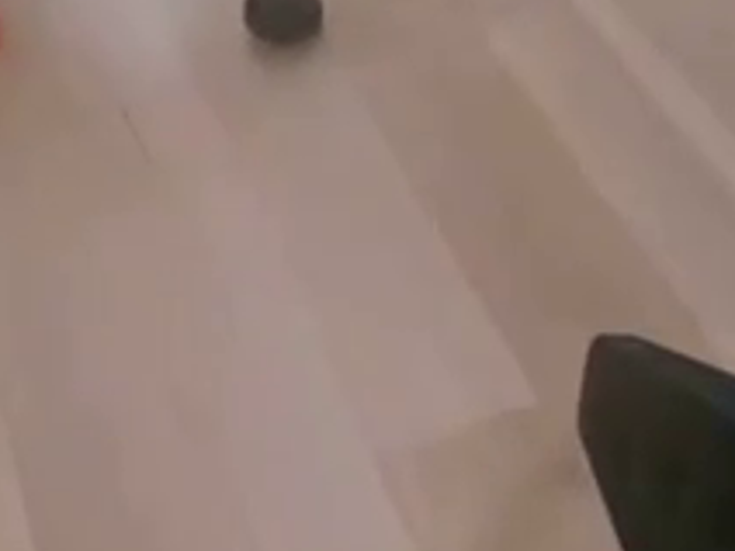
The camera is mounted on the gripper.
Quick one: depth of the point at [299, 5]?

That's 39.1 cm.

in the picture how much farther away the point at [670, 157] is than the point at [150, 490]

Roughly 6.2 cm farther from the camera.

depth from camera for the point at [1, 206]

Estimated at 35.9 cm.

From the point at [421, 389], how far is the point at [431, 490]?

About 2.9 cm, straight-line.

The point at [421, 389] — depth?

It's 32.1 cm away.

